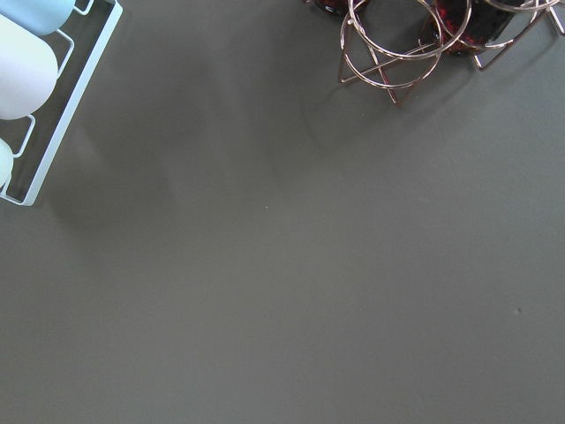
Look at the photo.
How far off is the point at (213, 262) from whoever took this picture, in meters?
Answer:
About 0.405 m.
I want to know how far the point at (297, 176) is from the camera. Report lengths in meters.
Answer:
0.406 m.
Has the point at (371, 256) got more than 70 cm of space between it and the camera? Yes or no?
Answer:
No.
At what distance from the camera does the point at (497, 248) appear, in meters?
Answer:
Its depth is about 0.393 m.
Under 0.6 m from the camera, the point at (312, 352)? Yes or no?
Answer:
Yes.
